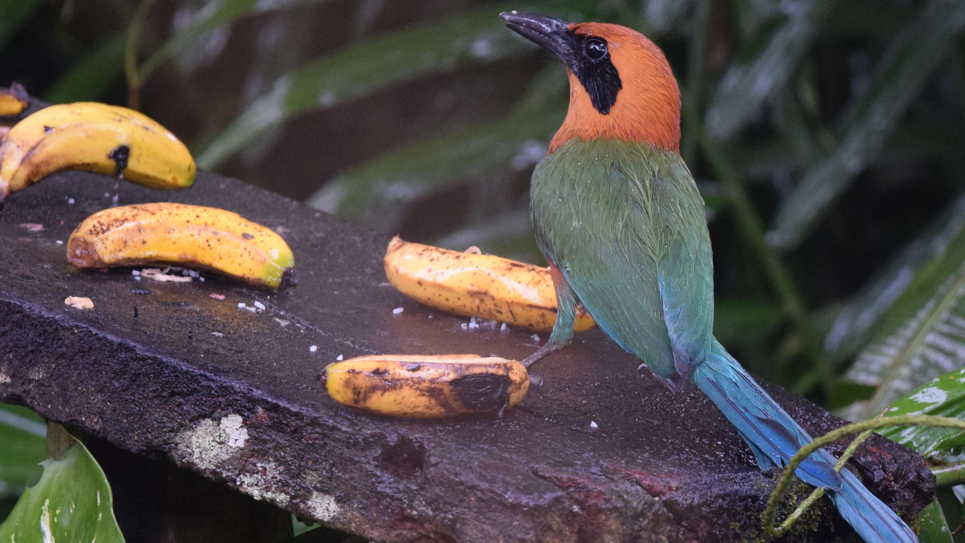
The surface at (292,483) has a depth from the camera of 68.3 cm.
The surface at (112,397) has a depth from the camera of 71.7 cm.
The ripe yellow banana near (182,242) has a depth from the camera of 82.6 cm.
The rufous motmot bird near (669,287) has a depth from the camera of 75.5 cm.
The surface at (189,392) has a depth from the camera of 70.2 cm.
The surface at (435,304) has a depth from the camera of 85.1 cm.
